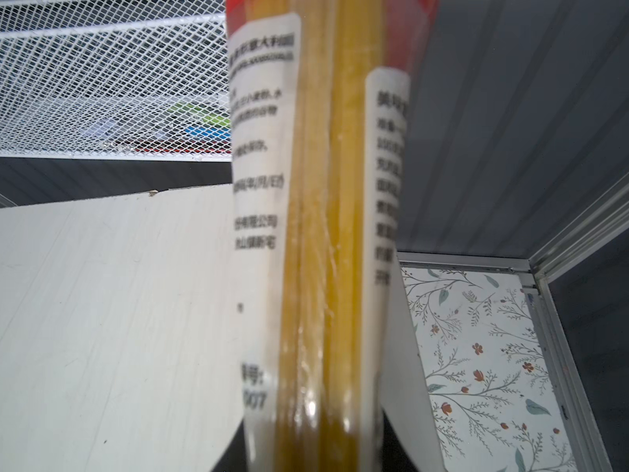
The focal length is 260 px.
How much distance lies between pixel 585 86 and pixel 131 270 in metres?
0.454

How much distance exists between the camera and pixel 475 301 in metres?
0.490

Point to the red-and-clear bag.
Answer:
[320,245]

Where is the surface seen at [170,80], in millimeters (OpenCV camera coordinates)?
(-109, -110, 198)

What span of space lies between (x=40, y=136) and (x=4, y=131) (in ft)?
0.104

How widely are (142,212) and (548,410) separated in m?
0.586

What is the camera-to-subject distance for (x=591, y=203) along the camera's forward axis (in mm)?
399

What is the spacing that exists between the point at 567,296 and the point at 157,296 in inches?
25.19

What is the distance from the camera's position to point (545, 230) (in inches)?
18.16

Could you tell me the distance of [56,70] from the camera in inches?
7.46

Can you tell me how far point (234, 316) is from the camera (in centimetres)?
16.7

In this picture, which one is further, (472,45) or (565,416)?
(565,416)

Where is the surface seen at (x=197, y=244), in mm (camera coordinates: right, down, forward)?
(-87, 6, 198)

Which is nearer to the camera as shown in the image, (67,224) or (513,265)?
(67,224)

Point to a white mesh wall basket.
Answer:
[87, 82]

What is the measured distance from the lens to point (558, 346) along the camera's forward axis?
0.455 m

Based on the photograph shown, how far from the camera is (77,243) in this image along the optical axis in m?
0.210

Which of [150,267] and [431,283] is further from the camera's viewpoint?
[431,283]

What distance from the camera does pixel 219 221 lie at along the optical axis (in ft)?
0.676
